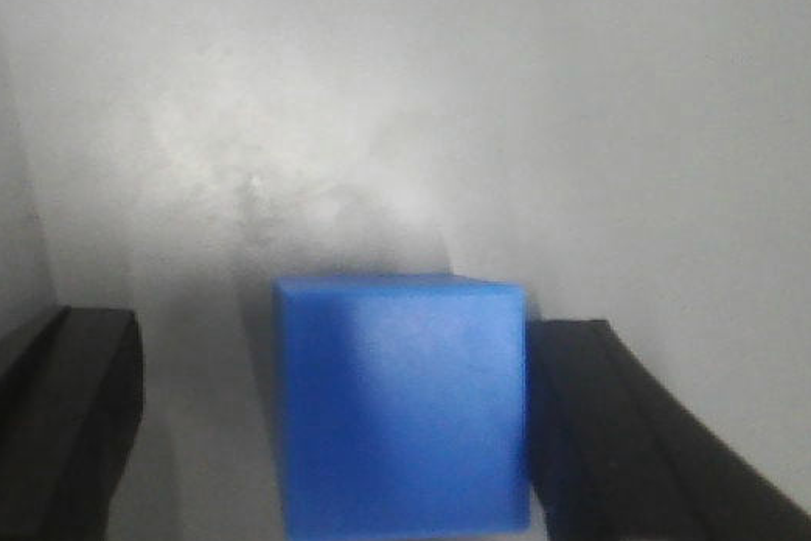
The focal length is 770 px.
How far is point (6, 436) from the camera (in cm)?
8.6
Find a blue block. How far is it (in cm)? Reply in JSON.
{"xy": [403, 367], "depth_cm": 10.9}
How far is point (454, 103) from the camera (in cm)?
15.5
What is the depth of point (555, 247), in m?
0.155
